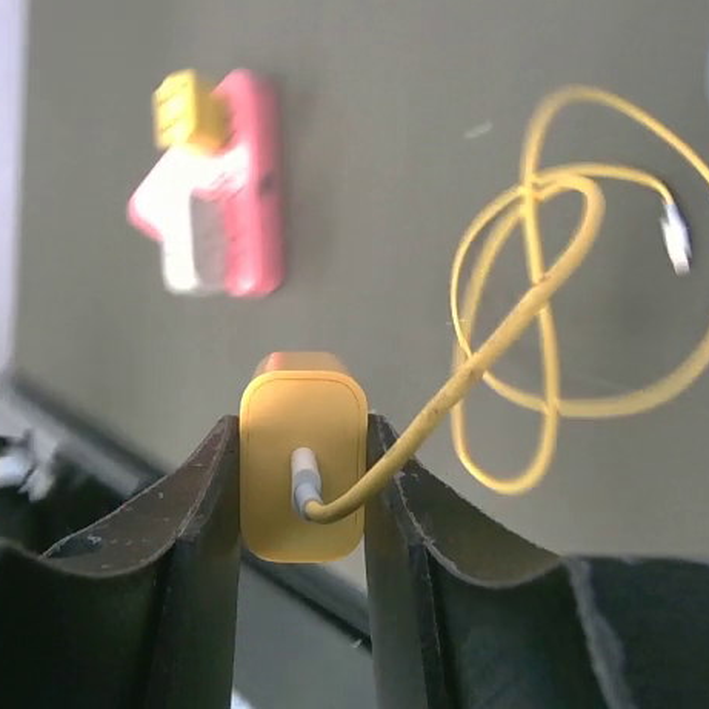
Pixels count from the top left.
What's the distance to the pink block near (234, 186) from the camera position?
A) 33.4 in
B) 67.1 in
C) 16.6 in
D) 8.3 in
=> C
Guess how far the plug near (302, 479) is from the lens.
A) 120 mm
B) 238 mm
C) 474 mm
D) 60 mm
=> A
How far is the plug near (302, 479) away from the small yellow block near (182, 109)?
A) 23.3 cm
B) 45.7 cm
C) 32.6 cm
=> C
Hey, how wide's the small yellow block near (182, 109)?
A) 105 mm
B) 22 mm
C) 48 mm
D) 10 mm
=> C
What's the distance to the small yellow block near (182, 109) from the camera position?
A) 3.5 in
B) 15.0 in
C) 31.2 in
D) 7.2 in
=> B
